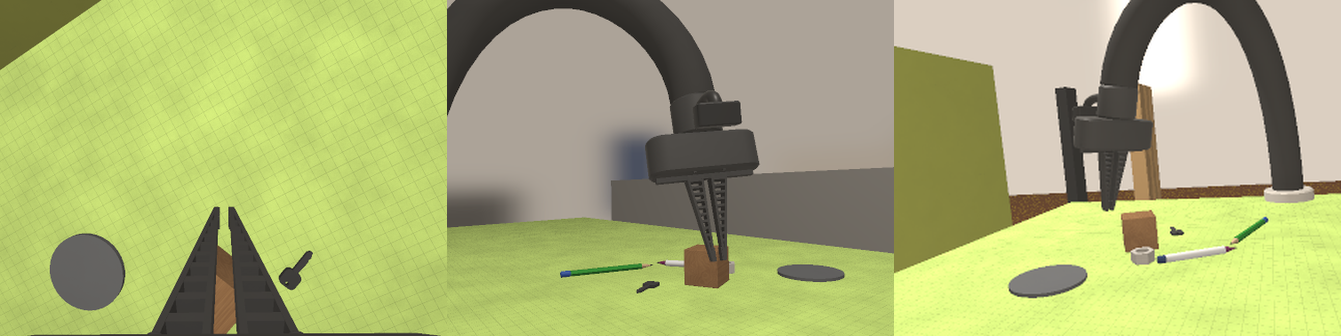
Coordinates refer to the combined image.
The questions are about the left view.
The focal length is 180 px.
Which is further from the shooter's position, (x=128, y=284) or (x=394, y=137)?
(x=128, y=284)

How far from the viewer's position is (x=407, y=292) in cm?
17.6

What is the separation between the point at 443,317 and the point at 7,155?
1.616 ft

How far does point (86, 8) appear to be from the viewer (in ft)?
1.167

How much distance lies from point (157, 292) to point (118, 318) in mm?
59

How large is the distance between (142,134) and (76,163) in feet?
0.276

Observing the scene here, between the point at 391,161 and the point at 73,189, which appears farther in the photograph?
the point at 73,189

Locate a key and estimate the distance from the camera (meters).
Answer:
(294, 272), 0.179 meters

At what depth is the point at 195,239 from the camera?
18.9 cm

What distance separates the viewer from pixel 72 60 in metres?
0.189

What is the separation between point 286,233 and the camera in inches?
7.15

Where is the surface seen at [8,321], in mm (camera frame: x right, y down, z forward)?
(-262, 186, 213)

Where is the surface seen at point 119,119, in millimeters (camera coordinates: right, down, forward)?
(-112, -52, 189)

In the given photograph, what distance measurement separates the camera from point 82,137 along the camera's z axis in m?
0.193

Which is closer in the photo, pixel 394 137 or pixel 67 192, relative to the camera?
pixel 394 137

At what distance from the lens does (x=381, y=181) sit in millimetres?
172

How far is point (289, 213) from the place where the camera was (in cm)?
18.0

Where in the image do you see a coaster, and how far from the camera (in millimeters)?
(87, 271), 197 millimeters

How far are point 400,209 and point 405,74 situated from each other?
12.8 cm
